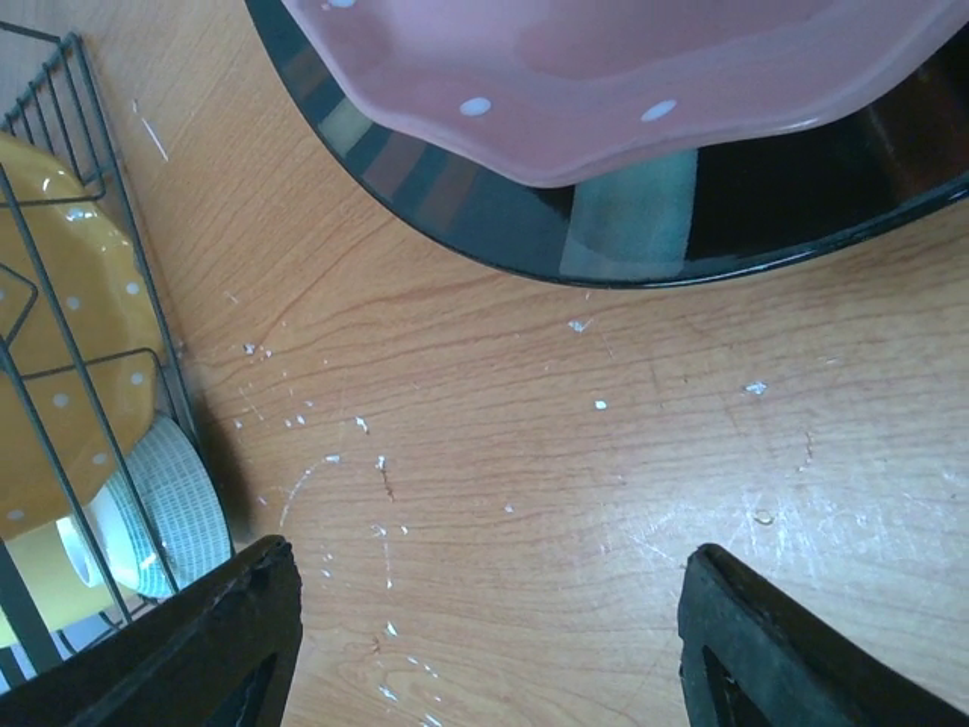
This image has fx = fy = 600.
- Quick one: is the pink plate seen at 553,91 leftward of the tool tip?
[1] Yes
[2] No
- 2
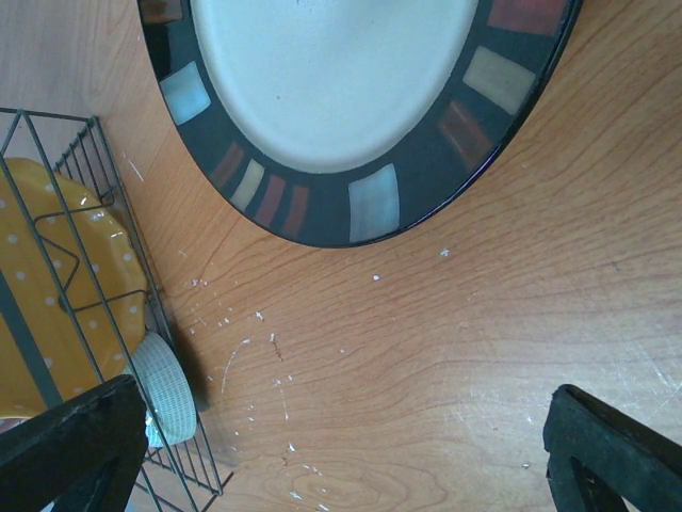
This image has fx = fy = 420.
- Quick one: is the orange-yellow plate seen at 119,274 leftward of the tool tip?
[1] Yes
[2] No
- 1
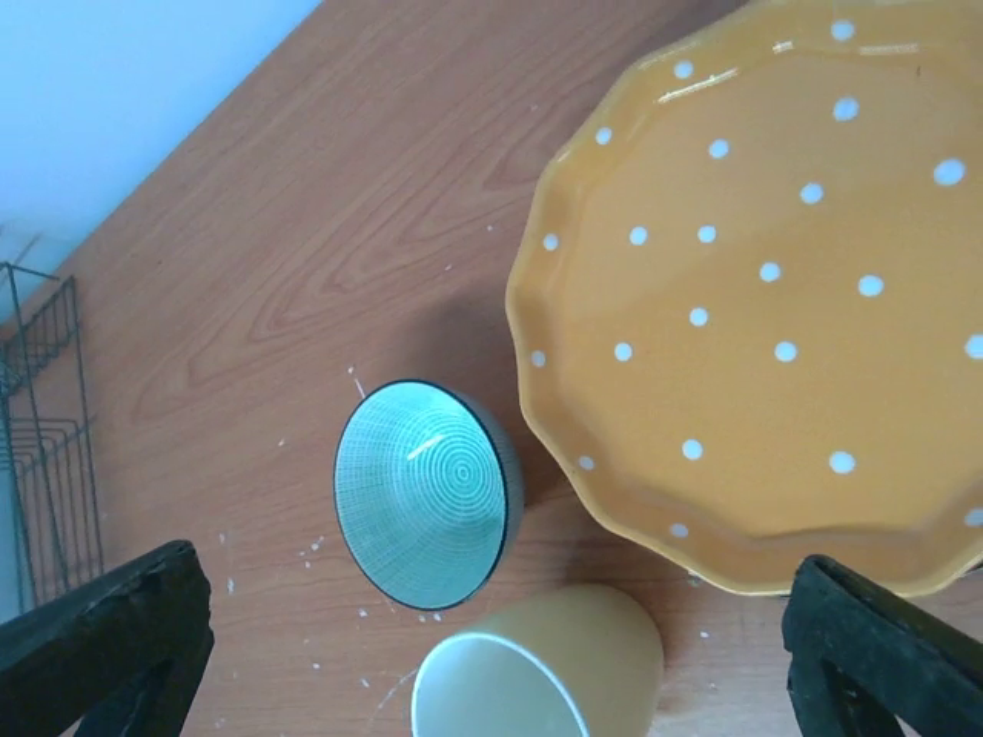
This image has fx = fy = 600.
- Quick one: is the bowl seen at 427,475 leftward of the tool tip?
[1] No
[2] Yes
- 2
